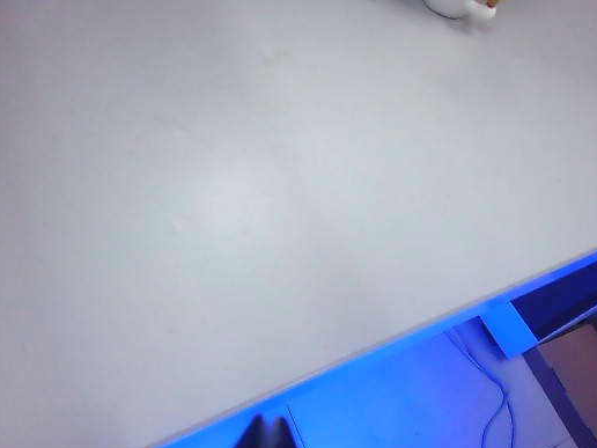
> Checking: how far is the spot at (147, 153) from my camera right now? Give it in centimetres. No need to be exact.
around 21 centimetres
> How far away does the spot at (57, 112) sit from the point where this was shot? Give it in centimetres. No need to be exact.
around 21 centimetres
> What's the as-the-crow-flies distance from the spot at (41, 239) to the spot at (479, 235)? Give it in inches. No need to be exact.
around 7 inches
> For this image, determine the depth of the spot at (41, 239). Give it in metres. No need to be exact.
around 0.18 metres
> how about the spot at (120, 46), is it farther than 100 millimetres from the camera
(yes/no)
yes
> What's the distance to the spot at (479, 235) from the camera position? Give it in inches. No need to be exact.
around 9 inches
